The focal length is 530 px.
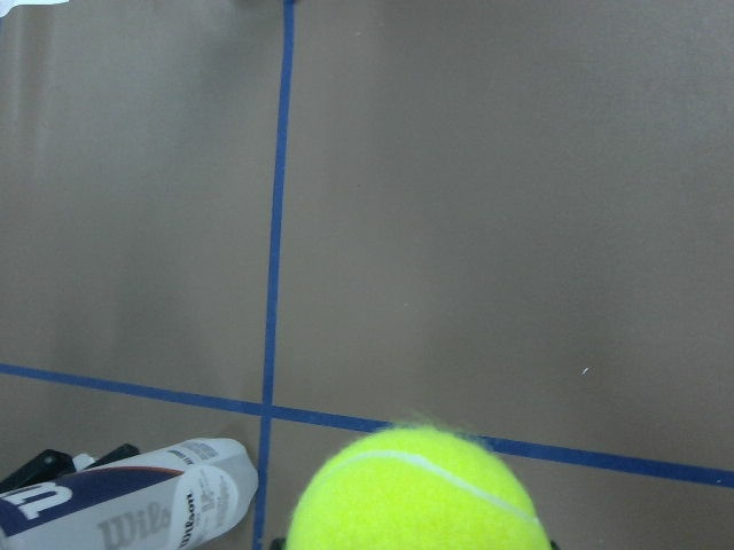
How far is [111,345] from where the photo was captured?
1.661 feet

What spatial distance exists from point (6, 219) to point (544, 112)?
565 millimetres

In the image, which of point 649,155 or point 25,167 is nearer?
point 649,155

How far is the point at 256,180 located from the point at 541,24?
10.08 inches

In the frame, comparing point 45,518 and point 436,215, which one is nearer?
point 45,518

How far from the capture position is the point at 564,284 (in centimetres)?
35.9

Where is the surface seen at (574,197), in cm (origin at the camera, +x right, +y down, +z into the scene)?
(14.1, -5.1, 36.1)

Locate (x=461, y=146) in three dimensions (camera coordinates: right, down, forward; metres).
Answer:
(0.070, -0.095, 0.394)

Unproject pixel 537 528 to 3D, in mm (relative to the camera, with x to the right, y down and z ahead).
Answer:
(41, 61, 127)

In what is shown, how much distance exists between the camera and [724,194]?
0.328 m

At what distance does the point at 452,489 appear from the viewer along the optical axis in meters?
0.122

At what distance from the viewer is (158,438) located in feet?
1.560

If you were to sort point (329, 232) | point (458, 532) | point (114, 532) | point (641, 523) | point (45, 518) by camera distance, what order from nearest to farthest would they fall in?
point (458, 532) → point (45, 518) → point (114, 532) → point (641, 523) → point (329, 232)

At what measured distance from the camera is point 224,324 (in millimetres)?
460

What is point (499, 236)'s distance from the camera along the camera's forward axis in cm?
37.8

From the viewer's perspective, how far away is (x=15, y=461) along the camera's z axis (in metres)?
0.542

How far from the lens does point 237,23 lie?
48.3 centimetres

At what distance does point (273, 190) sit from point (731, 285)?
13.35 inches

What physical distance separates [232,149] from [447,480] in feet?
1.343

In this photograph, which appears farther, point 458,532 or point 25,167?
point 25,167

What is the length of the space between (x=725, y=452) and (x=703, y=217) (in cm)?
14.4

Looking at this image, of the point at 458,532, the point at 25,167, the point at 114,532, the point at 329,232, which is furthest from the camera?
the point at 25,167
